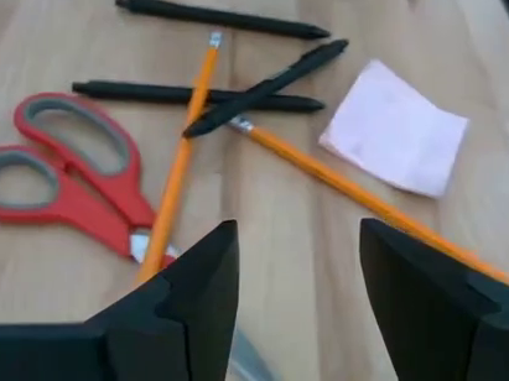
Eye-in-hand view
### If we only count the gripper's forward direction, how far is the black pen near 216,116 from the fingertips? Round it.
11 cm

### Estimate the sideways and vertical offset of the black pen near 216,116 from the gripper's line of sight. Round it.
3 cm to the left / 1 cm up

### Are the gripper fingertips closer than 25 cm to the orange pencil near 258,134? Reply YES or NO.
YES

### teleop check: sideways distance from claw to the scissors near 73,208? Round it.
9 cm to the left

